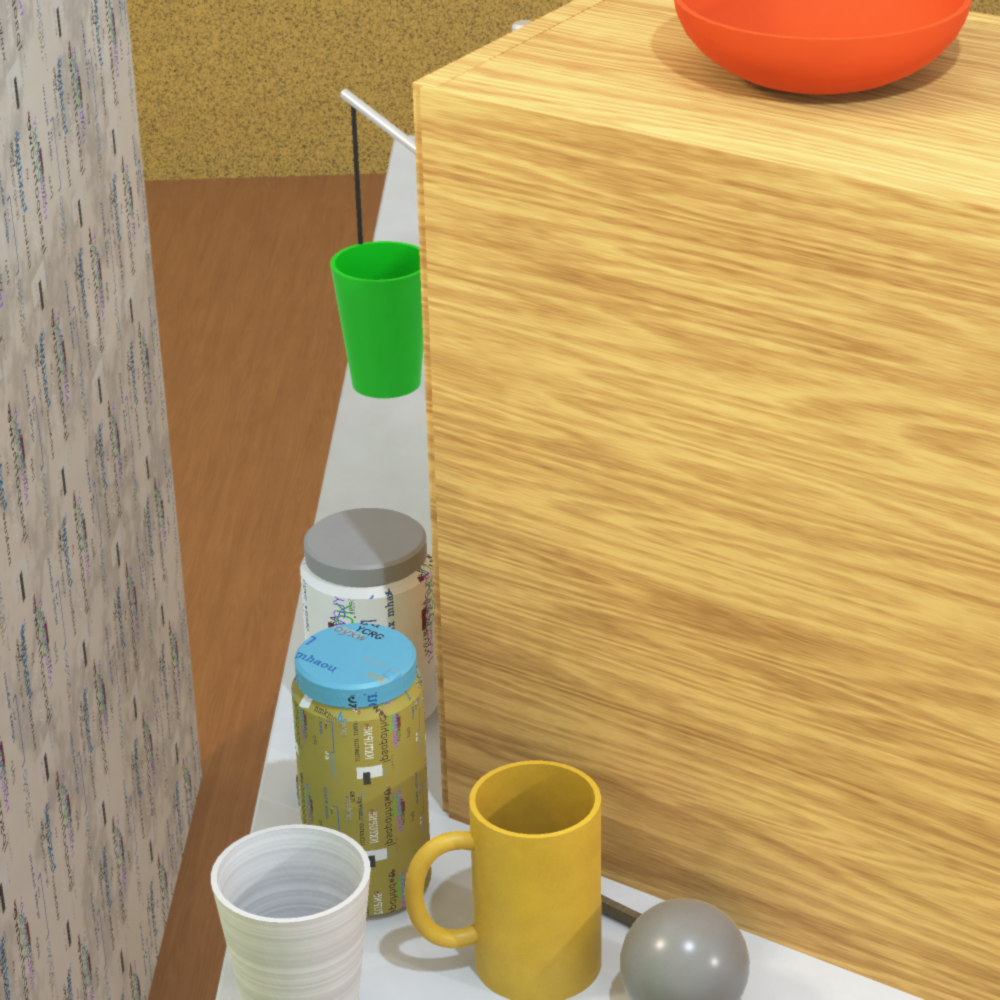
[request] How far off is the bowl at pixel [822, 55] from whoever took this picture? Use meters. Answer in JSON.
[reply] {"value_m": 1.18}
[request] Estimate, in the real 3D scene, the distance from the bowl at pixel [822, 55] to the mug at pixel [525, 881]. Use meters. Answer in JSON.
[reply] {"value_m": 0.44}
[request] The jar at pixel [364, 749] or the cup at pixel [381, 316], which one's closer? Answer in JSON.
[reply] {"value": "jar"}
[request] whats closer to the camera the spot at pixel [245, 921] or the spot at pixel [80, 591]
Answer in JSON.
[reply] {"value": "spot at pixel [245, 921]"}
[request] How far back from the lens is the mug at pixel [525, 881]? Use meters. Answer in JSON.
[reply] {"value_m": 1.28}
[request] From the camera, how far is the spot at pixel [571, 474]? Use meters. Answer in JSON.
[reply] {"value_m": 1.30}
[request] Can you measure the spot at pixel [38, 756] to the spot at pixel [571, 474]? Use meters. Answer in JSON.
[reply] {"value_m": 0.86}
[request] Find the distance between the spot at pixel [658, 602] and the camera. Use meters. Answer in JSON.
[reply] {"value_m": 1.31}
